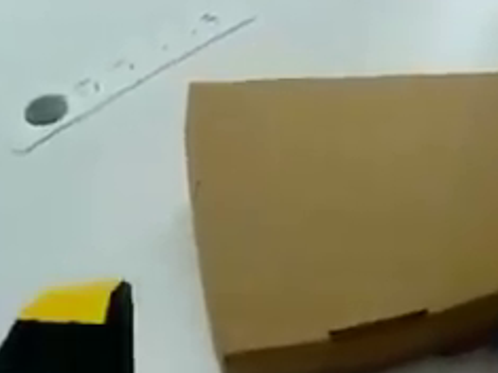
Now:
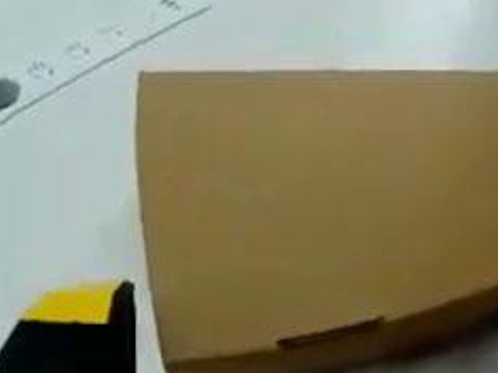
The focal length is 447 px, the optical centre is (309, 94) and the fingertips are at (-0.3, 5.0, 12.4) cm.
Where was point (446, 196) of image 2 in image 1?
[484, 192]
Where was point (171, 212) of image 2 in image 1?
[221, 215]
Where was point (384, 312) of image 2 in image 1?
[427, 304]
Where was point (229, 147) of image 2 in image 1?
[278, 151]
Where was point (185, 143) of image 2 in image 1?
[236, 148]
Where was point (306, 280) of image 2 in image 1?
[351, 276]
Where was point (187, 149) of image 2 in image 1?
[238, 154]
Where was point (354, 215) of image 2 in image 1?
[397, 213]
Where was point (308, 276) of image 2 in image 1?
[353, 272]
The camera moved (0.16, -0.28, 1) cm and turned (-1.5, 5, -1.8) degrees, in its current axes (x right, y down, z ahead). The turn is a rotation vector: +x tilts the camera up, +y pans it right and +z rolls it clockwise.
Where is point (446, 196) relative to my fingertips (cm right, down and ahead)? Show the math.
In image 1: (484, 192)
Lens distortion: too large to triangulate
Depth ≈ 20.9 cm
Right of the camera ≈ 6.7 cm
Down from the camera ≈ 5.0 cm
From the fingertips = (right, down, depth) - fingertips = (6.7, 5.0, 20.9) - (-0.3, 5.0, 12.4) = (7.0, 0.0, 8.5) cm
Would closing now pinch that exact spot? no
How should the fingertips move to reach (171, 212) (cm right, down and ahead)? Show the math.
In image 1: (221, 215)
Lens distortion: too large to triangulate
Depth ≈ 17.1 cm
Right of the camera ≈ -5.6 cm
Down from the camera ≈ 4.8 cm
From the fingertips = (right, down, depth) - fingertips = (-5.6, 4.8, 17.1) - (-0.3, 5.0, 12.4) = (-5.3, -0.2, 4.7) cm
Would closing now pinch that exact spot? no
